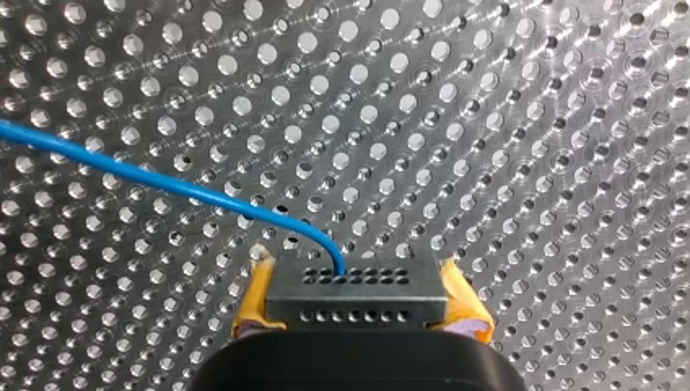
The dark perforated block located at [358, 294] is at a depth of 0.110 m.
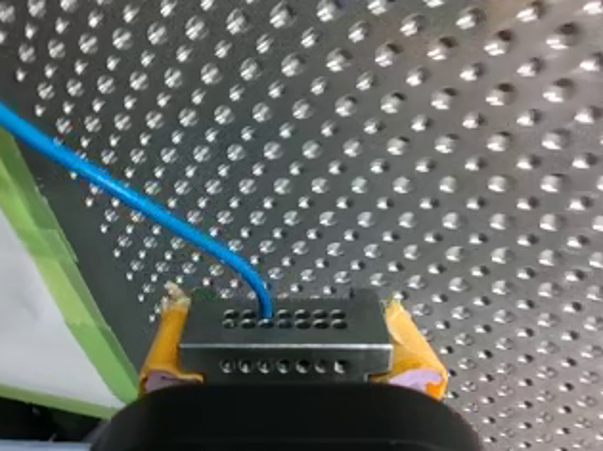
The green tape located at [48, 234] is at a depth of 0.375 m.
